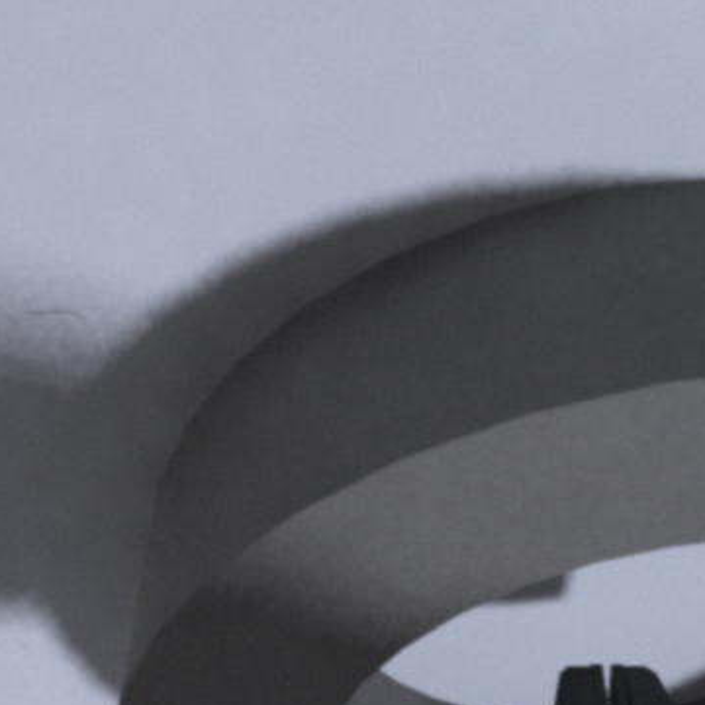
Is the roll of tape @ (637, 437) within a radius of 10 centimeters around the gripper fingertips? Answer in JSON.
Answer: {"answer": true}
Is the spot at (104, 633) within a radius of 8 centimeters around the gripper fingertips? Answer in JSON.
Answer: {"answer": true}
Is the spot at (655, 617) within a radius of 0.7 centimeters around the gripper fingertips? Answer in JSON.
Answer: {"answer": false}
